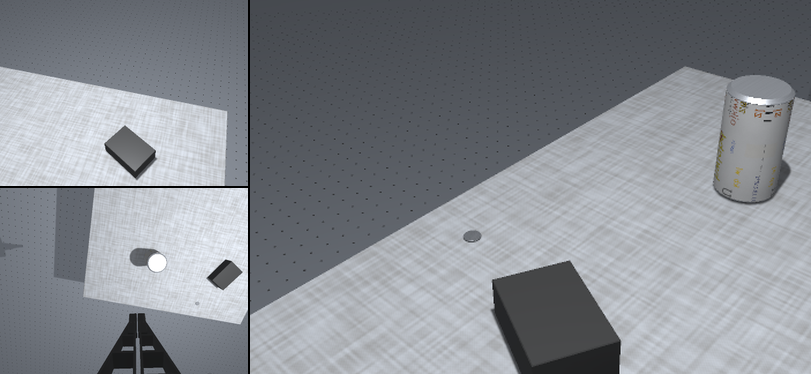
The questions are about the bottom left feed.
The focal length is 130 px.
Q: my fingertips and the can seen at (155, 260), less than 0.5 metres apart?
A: yes
